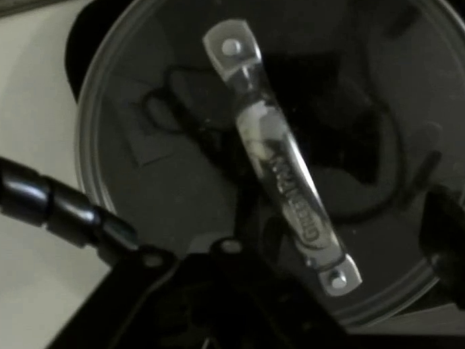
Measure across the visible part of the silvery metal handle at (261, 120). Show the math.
Actual size: about 11.8 cm
Endpoints: (219, 24), (339, 295)
Size in pixels = sqrt((339 - 219)^2 + (295 - 24)^2) = 296 px
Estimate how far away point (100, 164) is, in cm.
21.5
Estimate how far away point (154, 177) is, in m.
0.216
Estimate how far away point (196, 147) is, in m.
0.211
